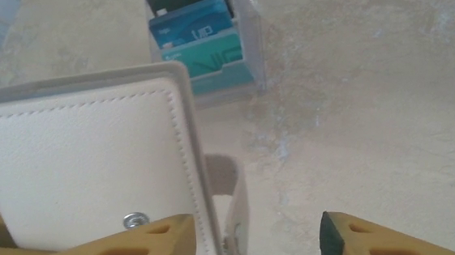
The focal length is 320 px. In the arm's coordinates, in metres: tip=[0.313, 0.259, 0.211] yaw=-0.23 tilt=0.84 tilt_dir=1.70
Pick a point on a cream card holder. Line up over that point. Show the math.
Cream card holder: at (90, 155)
Spot straight below the gripper: (347, 219)
Gap right in the picture ~ -0.052 m
Gap up in the picture ~ 0.022 m
Picture right, in the arm's axes = (cos(yaw), sin(yaw)) = (cos(-0.23), sin(-0.23)) = (0.974, -0.228)
Picture up, in the arm's axes = (-sin(yaw), cos(yaw)) = (0.228, 0.974)
Move = gap right * picture right + gap up * picture up = -0.052 * (0.974, -0.228) + 0.022 * (0.228, 0.974) = (-0.046, 0.033) m
Target = tip + move = (0.313, 0.259) + (-0.046, 0.033) = (0.267, 0.292) m
Length of the move = sqrt((-0.046)**2 + 0.033**2) = 0.057 m
Already lined up (within 0.02 m)? 0.057 >= 0.02, so no
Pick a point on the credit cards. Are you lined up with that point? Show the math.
Credit cards: at (199, 30)
Spot straight below the gripper: (347, 219)
Gap right in the picture ~ -0.123 m
Gap up in the picture ~ 0.178 m
Picture right, in the arm's axes = (cos(yaw), sin(yaw)) = (cos(-0.23), sin(-0.23)) = (0.974, -0.228)
Picture up, in the arm's axes = (-sin(yaw), cos(yaw)) = (0.228, 0.974)
Move = gap right * picture right + gap up * picture up = -0.123 * (0.974, -0.228) + 0.178 * (0.228, 0.974) = (-0.079, 0.201) m
Target = tip + move = (0.313, 0.259) + (-0.079, 0.201) = (0.234, 0.460) m
Length of the move = sqrt((-0.079)**2 + 0.201**2) = 0.216 m
Lined up (within 0.02 m)? 0.216 >= 0.02, so no
